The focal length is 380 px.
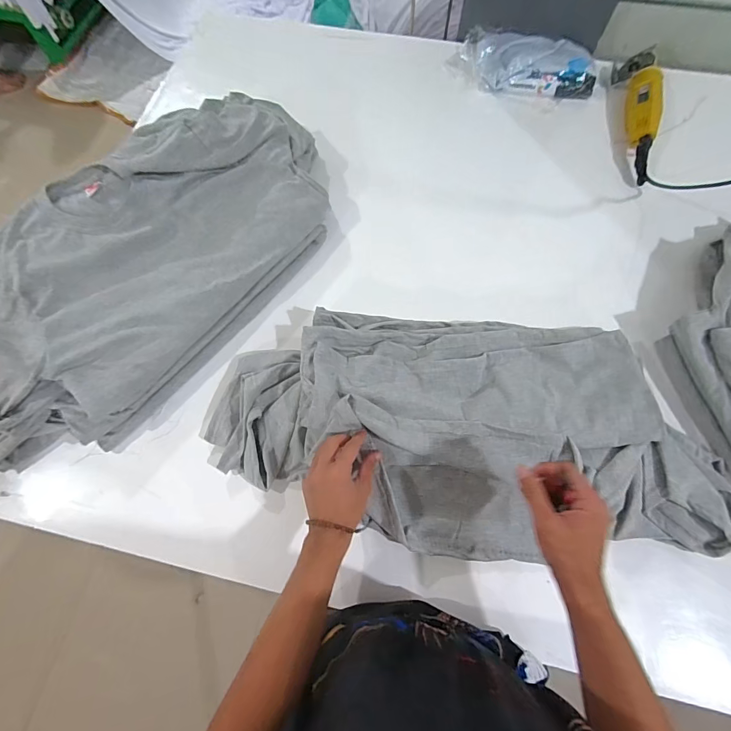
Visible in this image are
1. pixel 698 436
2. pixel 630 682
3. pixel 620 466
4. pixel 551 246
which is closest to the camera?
pixel 630 682

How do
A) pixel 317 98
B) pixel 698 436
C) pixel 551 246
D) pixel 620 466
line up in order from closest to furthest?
1. pixel 620 466
2. pixel 698 436
3. pixel 551 246
4. pixel 317 98

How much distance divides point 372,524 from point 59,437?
0.510 meters

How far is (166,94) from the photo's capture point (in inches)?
34.60

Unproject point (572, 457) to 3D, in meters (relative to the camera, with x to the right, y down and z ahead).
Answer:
(0.282, 0.126, 0.521)

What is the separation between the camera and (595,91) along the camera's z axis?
846 mm

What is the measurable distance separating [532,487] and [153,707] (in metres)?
1.521

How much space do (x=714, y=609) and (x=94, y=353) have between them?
36.97 inches

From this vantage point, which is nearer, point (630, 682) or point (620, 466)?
point (630, 682)

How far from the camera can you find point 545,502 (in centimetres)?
40.3

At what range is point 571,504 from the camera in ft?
1.305

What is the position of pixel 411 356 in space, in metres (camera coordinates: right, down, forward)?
(0.073, -0.014, 0.604)

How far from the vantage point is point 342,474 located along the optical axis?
47.5 centimetres

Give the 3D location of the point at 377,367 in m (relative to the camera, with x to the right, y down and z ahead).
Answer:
(0.019, 0.003, 0.584)

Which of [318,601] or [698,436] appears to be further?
[698,436]

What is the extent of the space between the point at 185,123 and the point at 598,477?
80.5 centimetres

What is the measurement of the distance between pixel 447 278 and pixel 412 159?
310 mm

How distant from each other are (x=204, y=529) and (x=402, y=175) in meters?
0.770

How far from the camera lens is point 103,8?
185.2 cm

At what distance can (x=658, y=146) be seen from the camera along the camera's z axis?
0.862m

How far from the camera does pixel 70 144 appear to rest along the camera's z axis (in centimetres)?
192.0

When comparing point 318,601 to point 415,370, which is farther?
point 415,370

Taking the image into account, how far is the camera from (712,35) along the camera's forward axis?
989 mm
